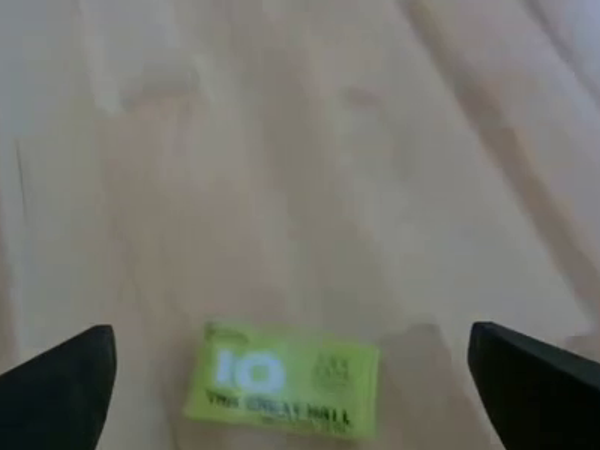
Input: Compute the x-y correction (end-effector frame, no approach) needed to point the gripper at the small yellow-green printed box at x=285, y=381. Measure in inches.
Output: The end effector points straight at the small yellow-green printed box after shifting 0.1 inches left and 0.9 inches down.
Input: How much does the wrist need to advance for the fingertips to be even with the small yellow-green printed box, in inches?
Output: Projected onto the approach axis, the distance from the fingertips to the small yellow-green printed box comes to 0.9 inches.
